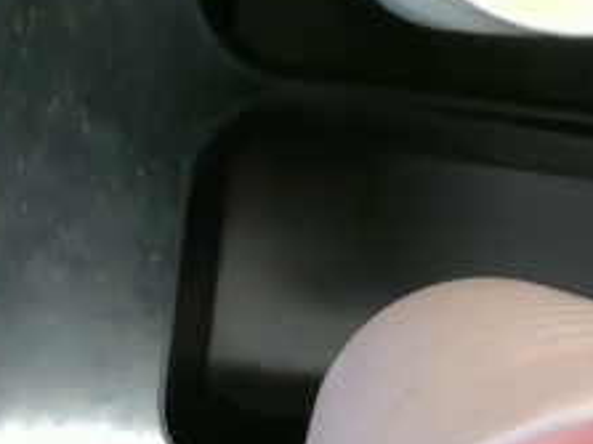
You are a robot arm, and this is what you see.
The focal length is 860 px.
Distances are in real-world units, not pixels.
How far would I have to move to get from point (86,296) to point (376,168) in a straight line?
Answer: Approximately 3.2 in.
How far is point (86,296) from where the picture was taken?
Answer: Approximately 8.7 in.
How much distance separates the camera from point (474,192)?
Answer: Approximately 9.0 in.
What depth does the camera see point (211,83) at?
Answer: Approximately 8.7 in.
